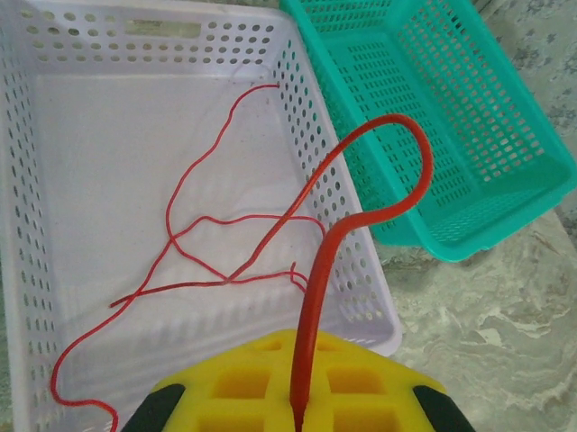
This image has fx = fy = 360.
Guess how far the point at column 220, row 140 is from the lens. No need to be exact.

Depth: 37 centimetres.

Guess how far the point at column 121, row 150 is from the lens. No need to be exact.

Depth: 33 centimetres.

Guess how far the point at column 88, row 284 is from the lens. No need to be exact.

Depth: 29 centimetres.

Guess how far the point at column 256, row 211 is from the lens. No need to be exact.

Depth: 36 centimetres.

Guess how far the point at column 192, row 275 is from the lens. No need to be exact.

Depth: 32 centimetres.

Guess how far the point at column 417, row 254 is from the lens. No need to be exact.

Depth: 42 centimetres.

